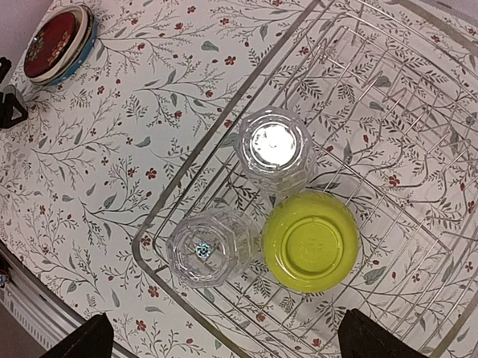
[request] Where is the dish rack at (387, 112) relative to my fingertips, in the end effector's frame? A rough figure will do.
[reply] right: 21cm / up: 5cm / forward: 25cm
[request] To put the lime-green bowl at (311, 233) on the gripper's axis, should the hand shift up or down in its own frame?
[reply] down
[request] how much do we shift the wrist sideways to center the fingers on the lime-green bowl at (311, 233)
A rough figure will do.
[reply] right: 8cm
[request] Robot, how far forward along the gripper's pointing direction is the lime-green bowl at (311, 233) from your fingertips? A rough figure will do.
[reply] 14cm
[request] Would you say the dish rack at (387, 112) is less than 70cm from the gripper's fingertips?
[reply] yes
